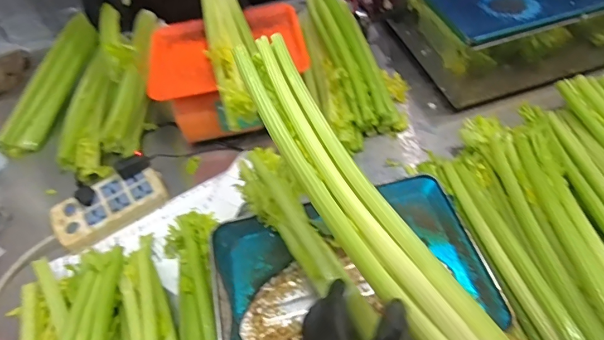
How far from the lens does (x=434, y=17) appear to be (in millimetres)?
773

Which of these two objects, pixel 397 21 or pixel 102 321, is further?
pixel 397 21

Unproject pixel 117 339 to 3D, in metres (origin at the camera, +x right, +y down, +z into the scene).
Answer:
(-0.254, 0.234, 0.594)

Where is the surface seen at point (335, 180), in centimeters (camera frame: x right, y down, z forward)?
(3.1, 0.9, 38.5)

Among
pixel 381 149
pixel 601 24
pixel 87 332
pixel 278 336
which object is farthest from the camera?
pixel 601 24

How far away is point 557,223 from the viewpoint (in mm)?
536

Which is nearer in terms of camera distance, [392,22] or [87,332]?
[87,332]

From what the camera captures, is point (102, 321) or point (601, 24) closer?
point (102, 321)

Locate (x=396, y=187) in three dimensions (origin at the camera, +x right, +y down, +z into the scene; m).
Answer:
(0.133, 0.024, 0.591)

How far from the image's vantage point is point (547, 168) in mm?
599

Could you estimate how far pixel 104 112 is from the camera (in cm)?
84.9

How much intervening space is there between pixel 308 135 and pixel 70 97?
711mm

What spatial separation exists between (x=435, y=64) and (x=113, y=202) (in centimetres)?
65.2

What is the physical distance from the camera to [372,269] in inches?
14.09

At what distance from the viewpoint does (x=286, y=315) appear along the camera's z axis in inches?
19.98

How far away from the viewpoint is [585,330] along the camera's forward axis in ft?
1.477

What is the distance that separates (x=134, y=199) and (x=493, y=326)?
0.595 m

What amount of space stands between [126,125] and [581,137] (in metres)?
0.809

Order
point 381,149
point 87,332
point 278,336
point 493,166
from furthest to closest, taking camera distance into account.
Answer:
point 381,149 → point 493,166 → point 87,332 → point 278,336

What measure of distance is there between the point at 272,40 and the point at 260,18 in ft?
1.529

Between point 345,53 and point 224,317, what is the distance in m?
0.561

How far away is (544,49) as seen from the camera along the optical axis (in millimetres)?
832

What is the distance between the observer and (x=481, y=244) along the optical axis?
574 mm
